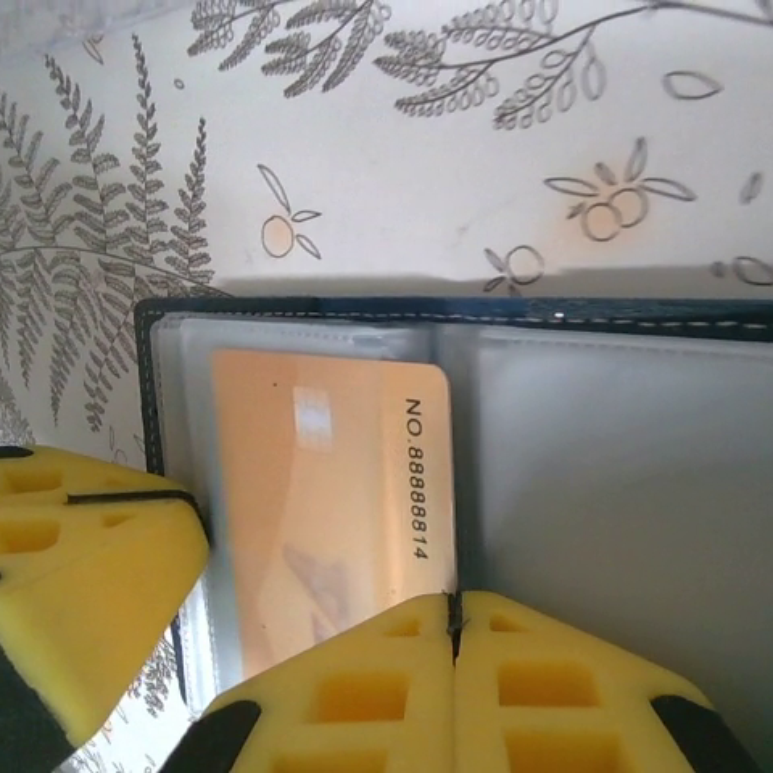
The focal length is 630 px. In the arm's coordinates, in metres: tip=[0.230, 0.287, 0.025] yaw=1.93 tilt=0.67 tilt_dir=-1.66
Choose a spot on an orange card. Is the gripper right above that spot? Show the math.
Orange card: pixel (329, 500)
Spot straight below the gripper: (480, 604)
Error right in the picture ≈ -0.025 m
Error up in the picture ≈ 0.015 m
Picture right, in the arm's axes = (cos(yaw), sin(yaw)) = (cos(1.93), sin(1.93)) = (-0.352, 0.936)
Picture up, in the arm's axes = (-sin(yaw), cos(yaw)) = (-0.936, -0.352)
Move = error right × picture right + error up × picture up = -0.025 × (-0.352, 0.936) + 0.015 × (-0.936, -0.352) = (-0.005, -0.029) m
New position = tip + move = (0.230, 0.287) + (-0.005, -0.029) = (0.225, 0.258) m
Length of the move = √((-0.005)² + (-0.029)²) = 0.029 m
Lined up (within 0.02 m)? 0.029 ≥ 0.02, so no
